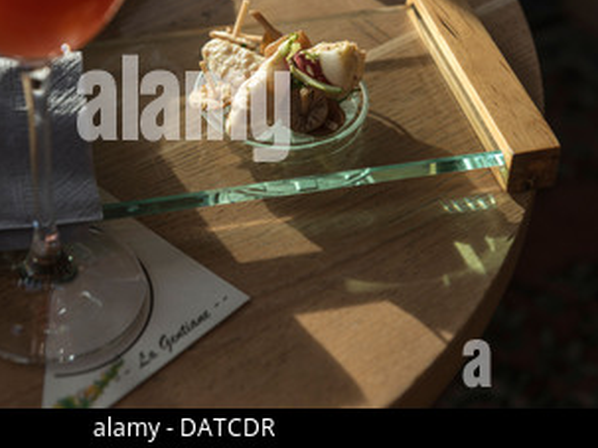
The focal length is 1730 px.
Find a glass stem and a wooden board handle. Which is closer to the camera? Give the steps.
Glass stem: at (44, 212), depth ≈ 77.9 cm
Wooden board handle: at (484, 85), depth ≈ 87.0 cm
Compare the depths: 77.9 < 87.0
Closer: glass stem
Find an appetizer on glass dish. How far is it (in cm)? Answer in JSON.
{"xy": [281, 83], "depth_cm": 82.5}
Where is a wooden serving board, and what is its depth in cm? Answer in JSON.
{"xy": [399, 79], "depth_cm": 89.2}
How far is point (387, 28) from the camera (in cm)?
92.5
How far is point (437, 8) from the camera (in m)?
0.921
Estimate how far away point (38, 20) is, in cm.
69.7
